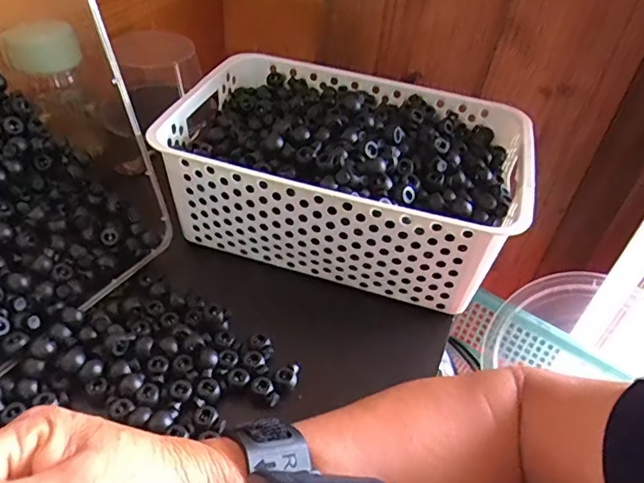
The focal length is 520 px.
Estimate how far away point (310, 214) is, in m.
0.444
